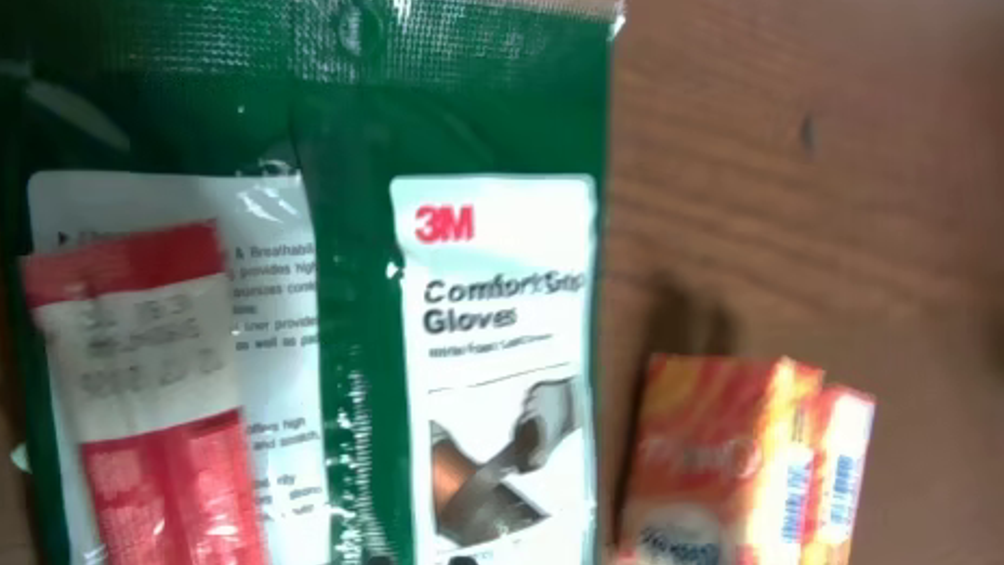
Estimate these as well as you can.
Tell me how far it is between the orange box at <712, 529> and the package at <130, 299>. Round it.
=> 7in
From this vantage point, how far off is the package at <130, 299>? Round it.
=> 5in
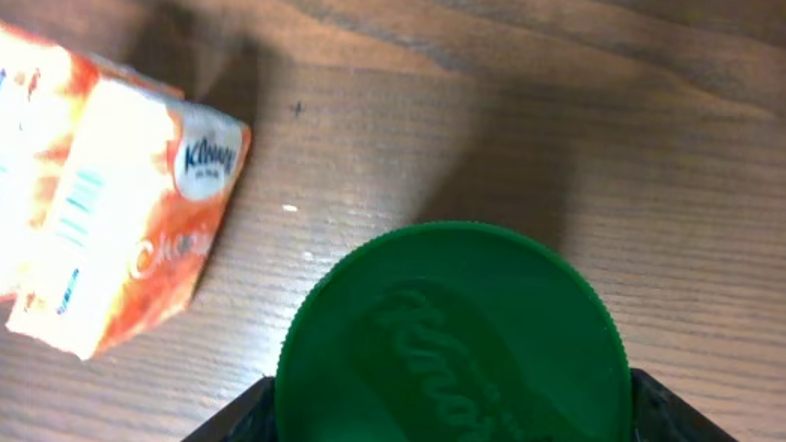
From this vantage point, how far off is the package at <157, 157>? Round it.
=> 5in
